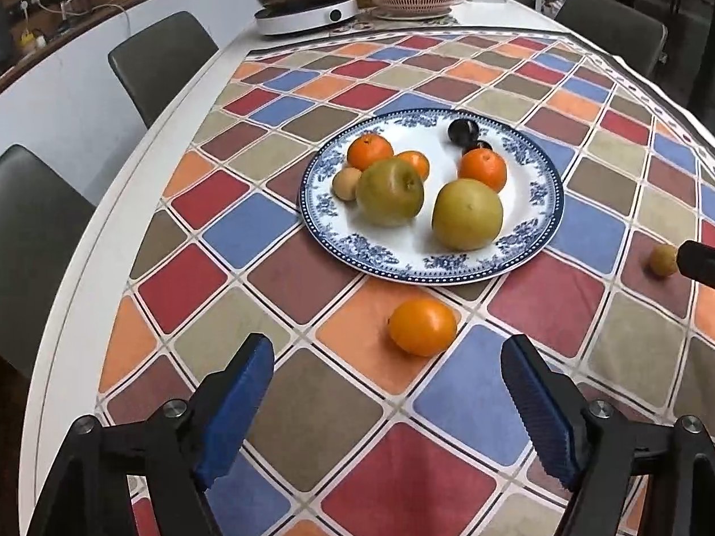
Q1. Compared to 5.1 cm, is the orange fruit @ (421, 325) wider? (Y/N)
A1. N

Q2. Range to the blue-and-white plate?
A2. 23.9 cm

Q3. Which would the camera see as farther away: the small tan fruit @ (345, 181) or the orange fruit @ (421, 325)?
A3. The small tan fruit

